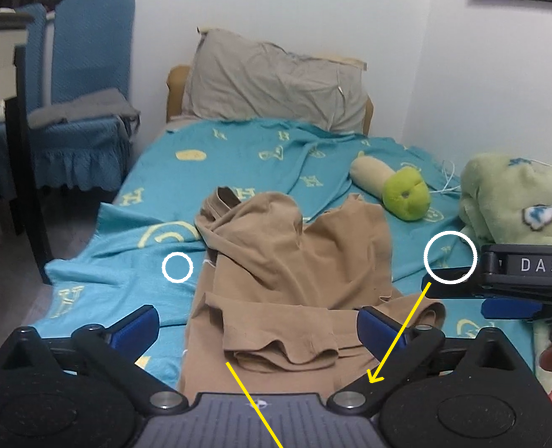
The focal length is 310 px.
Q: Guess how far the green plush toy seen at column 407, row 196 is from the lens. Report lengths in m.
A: approximately 0.619m
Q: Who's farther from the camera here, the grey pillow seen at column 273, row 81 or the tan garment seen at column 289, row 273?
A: the grey pillow
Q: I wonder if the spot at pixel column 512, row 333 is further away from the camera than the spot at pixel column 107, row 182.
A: no
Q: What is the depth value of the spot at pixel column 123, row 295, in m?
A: approximately 0.305m
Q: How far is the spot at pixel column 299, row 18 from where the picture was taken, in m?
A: approximately 1.184m
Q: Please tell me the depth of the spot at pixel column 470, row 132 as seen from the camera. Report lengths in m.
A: approximately 1.086m
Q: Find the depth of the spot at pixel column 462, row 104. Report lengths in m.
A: approximately 1.116m
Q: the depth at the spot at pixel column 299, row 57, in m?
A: approximately 1.128m
